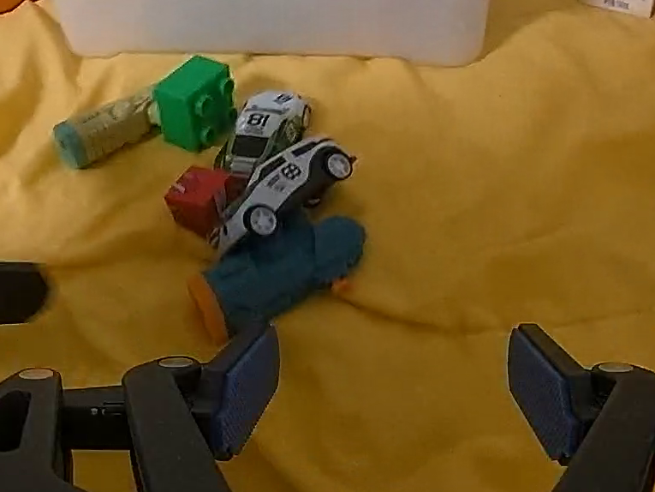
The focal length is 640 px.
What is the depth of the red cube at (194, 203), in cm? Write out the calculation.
Real size: about 2.6 cm
Opposite edges: (180, 227), (217, 168)
Apparent size = sqrt((217 - 180)^2 + (227 - 168)^2) = 70 px
Distance from the camera = focal length * real size / apparent size = 640 * 2.6 / 70 = 23.8 cm
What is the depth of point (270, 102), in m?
0.274
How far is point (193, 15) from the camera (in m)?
0.306
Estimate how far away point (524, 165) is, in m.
0.256
